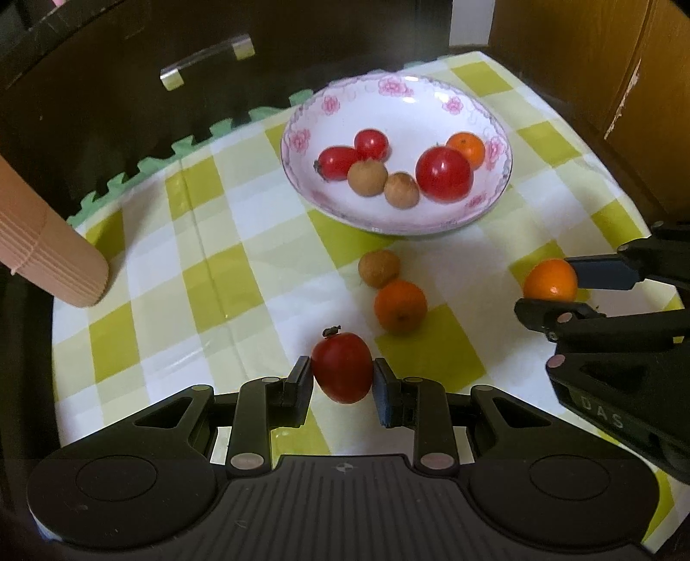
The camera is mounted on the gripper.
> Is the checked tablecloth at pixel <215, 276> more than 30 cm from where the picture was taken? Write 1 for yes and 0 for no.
0
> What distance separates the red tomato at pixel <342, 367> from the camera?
approximately 14.2 cm
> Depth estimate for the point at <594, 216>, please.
approximately 22.7 cm
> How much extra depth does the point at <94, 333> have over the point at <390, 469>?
approximately 16.5 cm
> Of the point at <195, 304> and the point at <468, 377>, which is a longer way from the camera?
the point at <195, 304>
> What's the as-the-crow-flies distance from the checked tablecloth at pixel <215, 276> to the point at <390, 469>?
approximately 21.4 cm
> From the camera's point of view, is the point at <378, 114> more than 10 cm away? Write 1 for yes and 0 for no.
1
